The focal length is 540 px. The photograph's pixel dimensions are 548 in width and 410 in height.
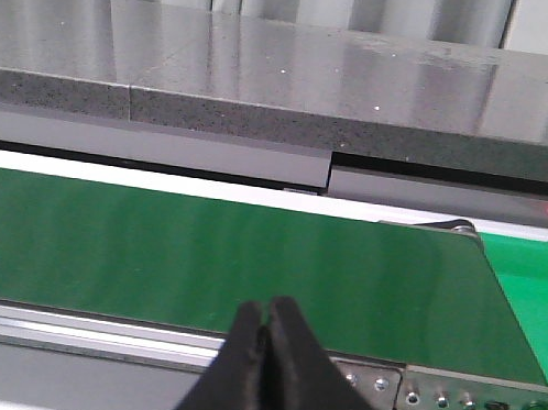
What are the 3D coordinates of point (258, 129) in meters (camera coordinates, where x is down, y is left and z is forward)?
(-0.081, 0.017, 0.575)

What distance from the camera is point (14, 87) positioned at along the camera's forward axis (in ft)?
1.890

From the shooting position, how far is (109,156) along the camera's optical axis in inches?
24.23

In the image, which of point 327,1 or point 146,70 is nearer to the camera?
point 146,70

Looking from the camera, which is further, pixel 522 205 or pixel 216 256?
pixel 522 205

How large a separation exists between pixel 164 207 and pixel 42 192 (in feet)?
0.293

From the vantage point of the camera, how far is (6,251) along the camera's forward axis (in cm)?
32.5

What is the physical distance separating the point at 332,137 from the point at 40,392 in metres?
0.368

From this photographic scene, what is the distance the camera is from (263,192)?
60.1 cm

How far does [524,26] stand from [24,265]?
3.506 feet

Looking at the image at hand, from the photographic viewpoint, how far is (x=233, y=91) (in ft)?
1.960

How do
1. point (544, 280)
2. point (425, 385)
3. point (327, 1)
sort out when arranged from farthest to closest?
point (327, 1) → point (544, 280) → point (425, 385)

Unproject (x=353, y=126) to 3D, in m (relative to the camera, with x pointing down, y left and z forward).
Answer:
(-0.081, -0.083, 0.563)

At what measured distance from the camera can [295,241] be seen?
0.375 m

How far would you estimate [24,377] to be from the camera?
0.334 metres

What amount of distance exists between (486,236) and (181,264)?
30.3 centimetres

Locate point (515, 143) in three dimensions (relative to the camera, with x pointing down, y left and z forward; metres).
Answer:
(-0.062, -0.244, 0.555)

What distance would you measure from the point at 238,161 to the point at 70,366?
1.037ft

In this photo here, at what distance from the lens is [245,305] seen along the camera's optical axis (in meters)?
0.110

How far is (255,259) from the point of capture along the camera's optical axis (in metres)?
0.350

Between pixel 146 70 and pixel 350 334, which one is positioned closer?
pixel 350 334

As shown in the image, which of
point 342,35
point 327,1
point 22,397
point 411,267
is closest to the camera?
point 22,397
